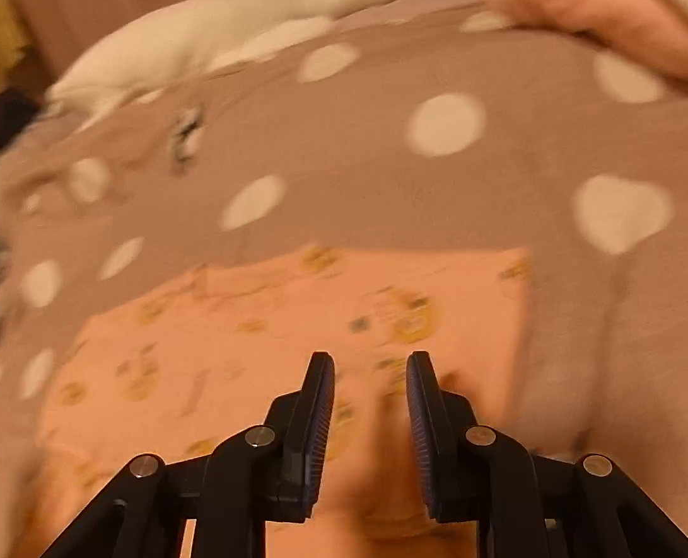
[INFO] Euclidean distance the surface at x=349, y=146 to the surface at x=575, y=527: 35.8 cm
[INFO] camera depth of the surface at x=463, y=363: 18.2 cm
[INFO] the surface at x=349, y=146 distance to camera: 36.3 cm
